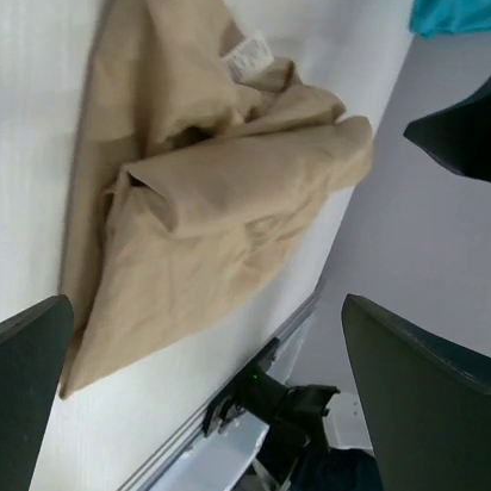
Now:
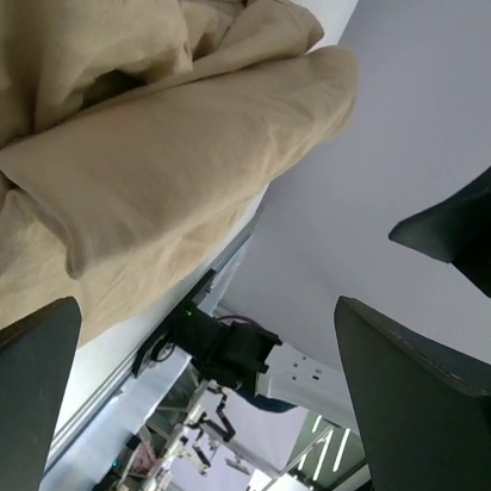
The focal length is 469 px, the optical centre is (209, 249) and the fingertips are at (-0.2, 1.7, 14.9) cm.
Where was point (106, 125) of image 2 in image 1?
[188, 154]
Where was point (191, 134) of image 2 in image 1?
[243, 160]
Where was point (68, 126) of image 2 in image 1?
[165, 155]
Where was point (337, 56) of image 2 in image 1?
[354, 121]
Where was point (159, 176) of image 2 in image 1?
[221, 181]
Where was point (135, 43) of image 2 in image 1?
[206, 103]
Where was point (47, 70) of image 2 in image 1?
[154, 120]
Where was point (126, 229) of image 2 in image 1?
[202, 207]
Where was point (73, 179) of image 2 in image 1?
[170, 176]
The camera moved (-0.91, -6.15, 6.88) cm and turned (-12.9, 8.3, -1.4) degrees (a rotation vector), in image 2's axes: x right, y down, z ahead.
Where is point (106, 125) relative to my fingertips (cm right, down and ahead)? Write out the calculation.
Match in image 1: (188, 154)
Lens distortion: small
With the camera's turn undone = (188, 154) rotated by (12.9, -8.3, 1.4) degrees = (118, 32)
Shift in y = 32 - 125 = -93 px
Pixels from centre = 32 - 249 = -217 px
Depth = (focal length * move down - pixels from centre * move ahead) / shift = (469 * (-6.15) - (-217) * 6.88) / (-93) = (-2884.35 - (-1492.96)) / (-93) = -1391.39 / (-93) = 15.0 cm
Right of the camera = (x - centre x) * depth / focal length = (106 - 209) * 15.0 / 469 = -3.3 cm
Down from the camera = (y - centre y) * depth / focal length = (125 - 249) * 15.0 / 469 = -4.0 cm
Offset = (right, down, depth) - fingertips = (-3.3, -4.0, 15.0) - (-0.2, 1.7, 14.9) = (-3.1, -5.7, 0.1) cm
Would the fingertips close on that exact spot? no
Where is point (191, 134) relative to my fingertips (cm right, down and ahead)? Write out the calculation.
Match in image 1: (243, 160)
Lens distortion: small
With the camera's turn undone = (243, 160) rotated by (12.9, -8.3, 1.4) degrees = (178, 44)
Shift in y = 44 - 134 = -90 px
Pixels from centre = 44 - 249 = -205 px
Depth = (focal length * move down - pixels from centre * move ahead) / shift = (469 * (-6.15) - (-205) * 6.88) / (-90) = (-2884.35 - (-1410.4)) / (-90) = -1473.95 / (-90) = 16.4 cm
Right of the camera = (x - centre x) * depth / focal length = (191 - 209) * 16.4 / 469 = -0.6 cm
Down from the camera = (y - centre y) * depth / focal length = (134 - 249) * 16.4 / 469 = -4.0 cm
Offset = (right, down, depth) - fingertips = (-0.6, -4.0, 16.4) - (-0.2, 1.7, 14.9) = (-0.4, -5.7, 1.5) cm
Would the fingertips close on that exact spot? no
